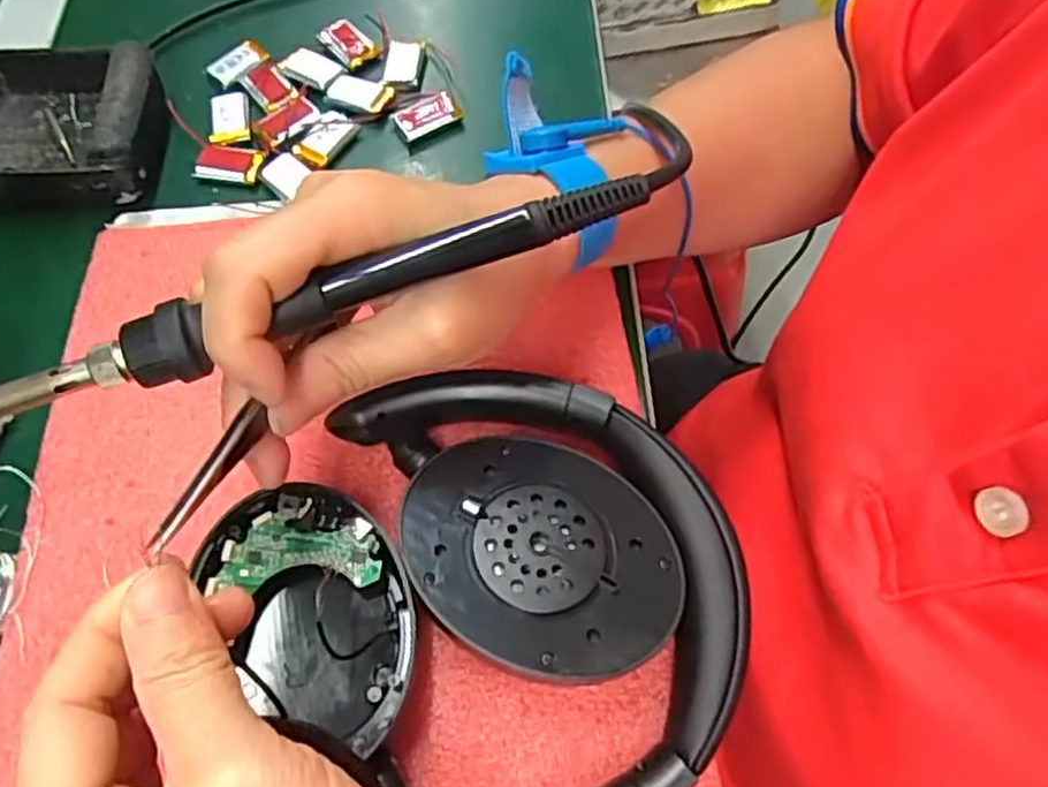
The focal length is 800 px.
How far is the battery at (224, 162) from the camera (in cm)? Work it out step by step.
Endpoints: (195, 160), (260, 168)
Real span: about 3.2 cm
Apparent span = sqrt((260 - 195)^2 + (168 - 160)^2) = 65 px
Depth = focal length * real span / apparent span = 800 * 3.2 / 65 = 39.4 cm
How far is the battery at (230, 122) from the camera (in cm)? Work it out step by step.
Endpoints: (231, 91), (231, 146)
Real span: about 2.7 cm
Apparent span = 146 - 91 = 55 px
Depth = focal length * real span / apparent span = 800 * 2.7 / 55 = 39.3 cm
